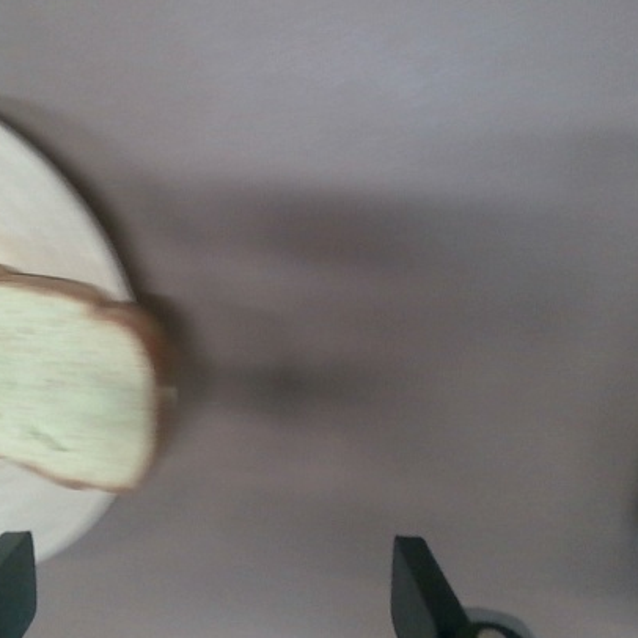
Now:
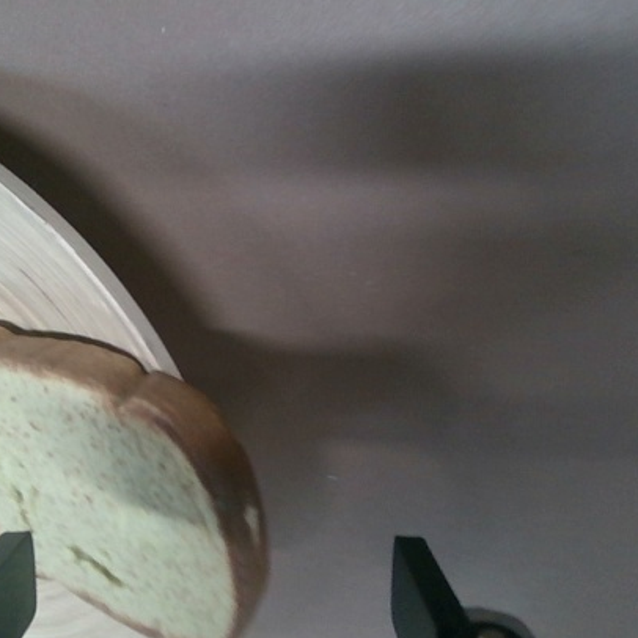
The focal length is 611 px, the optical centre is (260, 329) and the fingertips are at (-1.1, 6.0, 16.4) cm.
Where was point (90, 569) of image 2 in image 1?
[40, 441]
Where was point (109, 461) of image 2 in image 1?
[83, 352]
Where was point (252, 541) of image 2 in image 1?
[171, 408]
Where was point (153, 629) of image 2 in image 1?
[82, 481]
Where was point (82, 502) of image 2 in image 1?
[49, 386]
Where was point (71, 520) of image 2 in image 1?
[35, 402]
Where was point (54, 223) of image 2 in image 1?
[75, 202]
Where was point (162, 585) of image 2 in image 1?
[100, 443]
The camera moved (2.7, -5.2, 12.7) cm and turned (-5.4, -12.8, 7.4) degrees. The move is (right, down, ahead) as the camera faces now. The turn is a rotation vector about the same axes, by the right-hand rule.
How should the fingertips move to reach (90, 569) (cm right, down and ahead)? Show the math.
In image 1: (40, 441)
Lens distortion: small
Without the rotation = (40, 441) rotated by (5.4, 12.8, -7.4) degrees = (198, 395)
Shift in y = 395 - 569 = -174 px
Pixels from centre = 395 - 329 = 66 px
Depth = (focal length * move down - pixels from centre * move ahead) / shift = (611 * (-5.2) - 66 * 12.7) / (-174) = (-3177.2 - 838.2) / (-174) = -4015.4 / (-174) = 23.1 cm
Right of the camera = (x - centre x) * depth / focal length = (90 - 260) * 23.1 / 611 = -6.4 cm
Down from the camera = (y - centre y) * depth / focal length = (569 - 329) * 23.1 / 611 = 9.1 cm
Offset = (right, down, depth) - fingertips = (-6.4, 9.1, 23.1) - (-1.1, 6.0, 16.4) = (-5.3, 3.1, 6.7) cm
Between the fingers? no
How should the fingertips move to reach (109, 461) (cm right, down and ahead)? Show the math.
In image 1: (83, 352)
Lens distortion: small
Without the rotation = (83, 352) rotated by (5.4, 12.8, -7.4) degrees = (225, 308)
Shift in y = 308 - 461 = -153 px
Pixels from centre = 308 - 329 = -21 px
Depth = (focal length * move down - pixels from centre * move ahead) / shift = (611 * (-5.2) - (-21) * 12.7) / (-153) = (-3177.2 - (-266.7)) / (-153) = -2910.5 / (-153) = 19.0 cm
Right of the camera = (x - centre x) * depth / focal length = (109 - 260) * 19.0 / 611 = -4.7 cm
Down from the camera = (y - centre y) * depth / focal length = (461 - 329) * 19.0 / 611 = 4.1 cm
Offset = (right, down, depth) - fingertips = (-4.7, 4.1, 19.0) - (-1.1, 6.0, 16.4) = (-3.6, -1.9, 2.6) cm
Between the fingers? no
